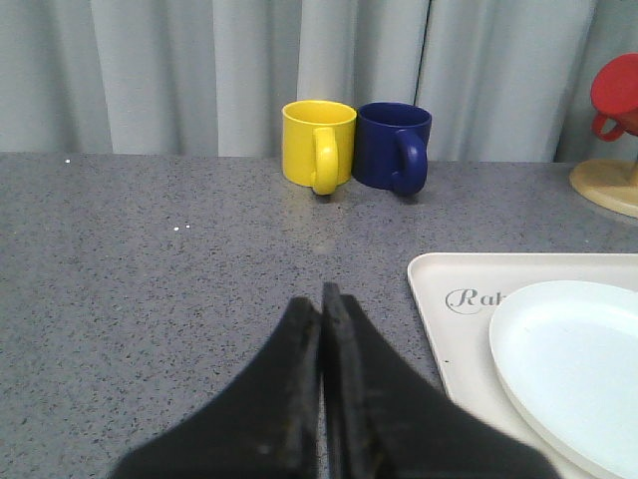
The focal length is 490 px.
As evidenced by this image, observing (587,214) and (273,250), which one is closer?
(273,250)

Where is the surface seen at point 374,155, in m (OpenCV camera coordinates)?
(0.064, -0.073, 0.576)

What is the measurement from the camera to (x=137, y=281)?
420 millimetres

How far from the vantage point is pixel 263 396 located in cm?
7.5

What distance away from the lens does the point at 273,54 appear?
2.027 ft

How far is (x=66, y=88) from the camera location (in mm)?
642

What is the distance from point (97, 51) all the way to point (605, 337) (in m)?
0.619

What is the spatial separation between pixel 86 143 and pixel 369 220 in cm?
42.0

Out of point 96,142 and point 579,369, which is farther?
point 96,142

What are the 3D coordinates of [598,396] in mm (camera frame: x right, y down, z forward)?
(187, 120, 331)

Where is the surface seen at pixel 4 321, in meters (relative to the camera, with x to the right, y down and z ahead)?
(-0.238, 0.079, 0.373)

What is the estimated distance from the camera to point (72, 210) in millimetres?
520

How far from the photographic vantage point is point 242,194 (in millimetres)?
567

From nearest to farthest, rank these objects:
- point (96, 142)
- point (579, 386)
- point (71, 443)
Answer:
point (71, 443), point (579, 386), point (96, 142)

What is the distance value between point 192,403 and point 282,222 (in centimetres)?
23.4

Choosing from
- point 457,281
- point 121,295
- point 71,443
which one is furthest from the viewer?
point 457,281

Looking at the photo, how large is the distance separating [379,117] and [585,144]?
0.301 metres

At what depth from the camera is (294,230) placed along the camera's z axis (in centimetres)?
50.2

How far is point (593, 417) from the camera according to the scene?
317mm

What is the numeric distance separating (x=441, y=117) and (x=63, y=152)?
50.9 cm

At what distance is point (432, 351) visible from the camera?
0.363 meters

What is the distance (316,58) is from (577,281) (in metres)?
0.380
